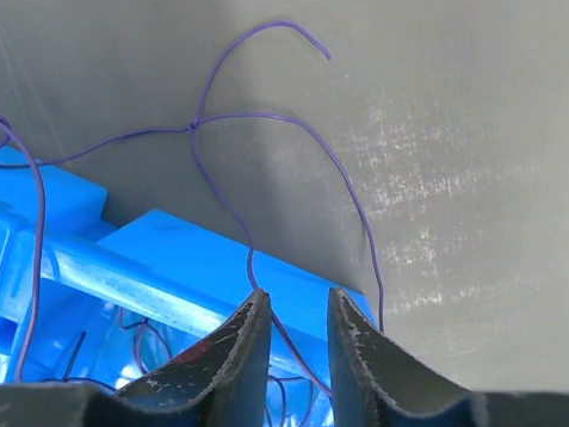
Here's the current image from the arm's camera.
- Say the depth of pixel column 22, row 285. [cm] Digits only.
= 14.7
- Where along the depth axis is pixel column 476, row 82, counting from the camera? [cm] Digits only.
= 23.3
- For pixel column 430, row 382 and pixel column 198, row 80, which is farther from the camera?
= pixel column 198, row 80
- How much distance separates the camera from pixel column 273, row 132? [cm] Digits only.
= 24.4
